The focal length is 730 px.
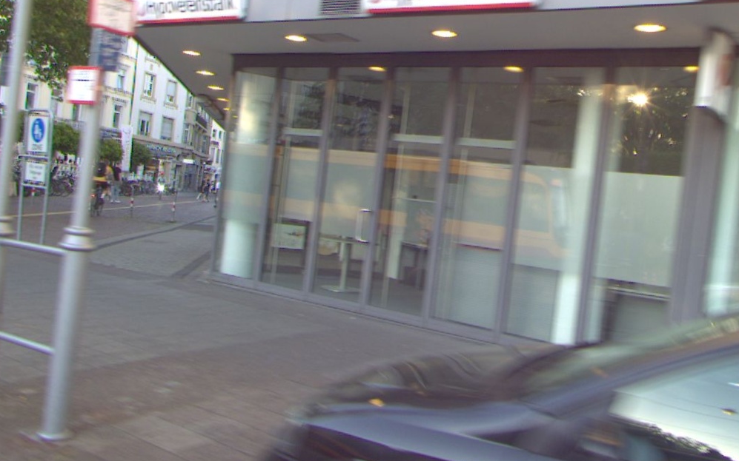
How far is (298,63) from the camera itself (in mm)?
9561

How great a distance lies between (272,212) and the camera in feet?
39.8

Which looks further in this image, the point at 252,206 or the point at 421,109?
the point at 421,109

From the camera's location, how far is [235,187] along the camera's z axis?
34.0 feet

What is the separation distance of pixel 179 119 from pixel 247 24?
78.1m

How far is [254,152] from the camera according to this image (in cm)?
1029

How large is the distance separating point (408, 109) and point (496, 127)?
175 centimetres

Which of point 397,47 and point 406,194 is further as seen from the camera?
point 406,194

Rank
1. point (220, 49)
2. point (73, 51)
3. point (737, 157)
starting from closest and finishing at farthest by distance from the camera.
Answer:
point (737, 157) → point (220, 49) → point (73, 51)

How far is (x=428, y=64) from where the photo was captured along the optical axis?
834cm

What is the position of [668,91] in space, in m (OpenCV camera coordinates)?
(3.52, -1.59, 8.23)

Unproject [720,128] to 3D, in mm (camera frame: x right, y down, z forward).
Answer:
(3117, -881, 6164)

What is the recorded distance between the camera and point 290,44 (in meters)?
8.79

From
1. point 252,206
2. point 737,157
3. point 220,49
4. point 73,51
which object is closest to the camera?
point 737,157

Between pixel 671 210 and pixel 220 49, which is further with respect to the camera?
pixel 220 49

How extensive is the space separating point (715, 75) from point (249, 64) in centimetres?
634

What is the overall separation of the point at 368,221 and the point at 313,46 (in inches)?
80.9

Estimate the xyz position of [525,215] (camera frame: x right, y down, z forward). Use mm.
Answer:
(1647, -148, 7528)

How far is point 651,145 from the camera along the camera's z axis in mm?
12738

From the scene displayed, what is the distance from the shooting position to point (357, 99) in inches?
495

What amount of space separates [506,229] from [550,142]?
7055mm

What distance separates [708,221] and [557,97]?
3.92 metres

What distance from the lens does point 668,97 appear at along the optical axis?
8.53 meters
